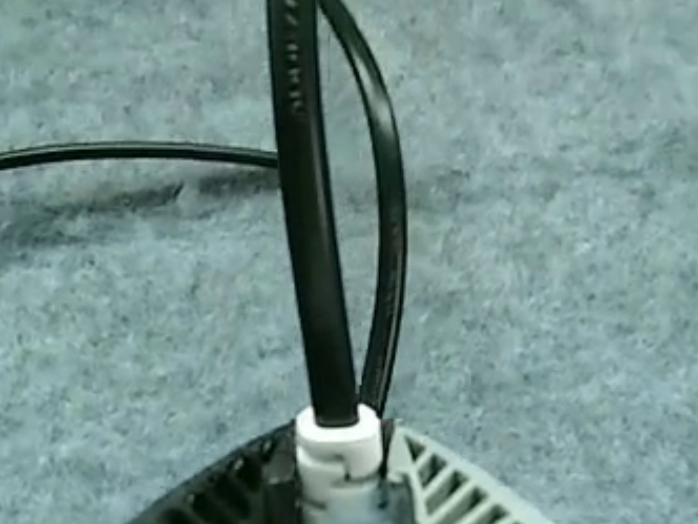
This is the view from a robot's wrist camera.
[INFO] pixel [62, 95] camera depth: 21 centimeters.
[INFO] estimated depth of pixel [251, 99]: 21 centimeters.
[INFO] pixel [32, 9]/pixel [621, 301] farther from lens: Pixel [32, 9].
